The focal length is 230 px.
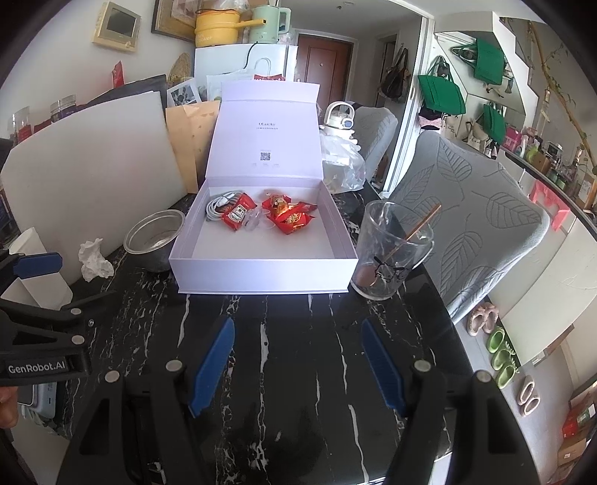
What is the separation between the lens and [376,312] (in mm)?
283

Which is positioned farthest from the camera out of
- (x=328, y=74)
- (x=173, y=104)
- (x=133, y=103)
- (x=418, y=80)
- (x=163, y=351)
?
(x=328, y=74)

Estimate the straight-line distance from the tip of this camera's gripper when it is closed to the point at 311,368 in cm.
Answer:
12.4

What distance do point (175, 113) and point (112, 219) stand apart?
23.2cm

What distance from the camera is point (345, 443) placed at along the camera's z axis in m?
0.163

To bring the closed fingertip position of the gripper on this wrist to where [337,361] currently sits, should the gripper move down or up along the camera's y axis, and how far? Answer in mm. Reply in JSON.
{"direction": "down", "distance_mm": 76}

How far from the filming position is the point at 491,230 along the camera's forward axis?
0.346m

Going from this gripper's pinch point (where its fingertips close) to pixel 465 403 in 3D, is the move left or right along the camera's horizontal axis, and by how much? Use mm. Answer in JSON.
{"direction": "right", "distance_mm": 57}

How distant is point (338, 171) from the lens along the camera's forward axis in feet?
1.473

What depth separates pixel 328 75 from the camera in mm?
2996

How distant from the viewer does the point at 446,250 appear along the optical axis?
1.452 ft

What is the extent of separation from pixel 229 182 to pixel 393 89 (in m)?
2.260

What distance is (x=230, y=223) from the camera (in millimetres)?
362

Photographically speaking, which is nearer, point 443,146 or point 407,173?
point 443,146

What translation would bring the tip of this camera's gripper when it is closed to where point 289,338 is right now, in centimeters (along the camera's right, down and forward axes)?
(-0.9, 5.4, 11.7)

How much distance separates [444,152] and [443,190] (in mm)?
119

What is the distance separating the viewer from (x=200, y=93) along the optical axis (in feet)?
2.034

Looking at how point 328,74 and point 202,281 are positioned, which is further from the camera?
point 328,74

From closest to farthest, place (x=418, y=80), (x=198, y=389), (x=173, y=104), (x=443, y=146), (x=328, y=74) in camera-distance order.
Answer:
(x=198, y=389) < (x=443, y=146) < (x=173, y=104) < (x=418, y=80) < (x=328, y=74)

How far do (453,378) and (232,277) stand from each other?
240 mm

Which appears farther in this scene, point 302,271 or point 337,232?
point 337,232

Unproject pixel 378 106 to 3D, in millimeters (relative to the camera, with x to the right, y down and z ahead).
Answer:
(1127, -2085, 2503)

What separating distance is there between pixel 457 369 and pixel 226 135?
56.8cm

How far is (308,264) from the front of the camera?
0.260m

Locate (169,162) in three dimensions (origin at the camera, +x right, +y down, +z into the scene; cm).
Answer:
(-25.9, -19.7, 38.8)

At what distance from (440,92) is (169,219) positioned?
2.113 m

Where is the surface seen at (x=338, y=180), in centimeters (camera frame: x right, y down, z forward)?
(8.9, -16.8, 46.9)
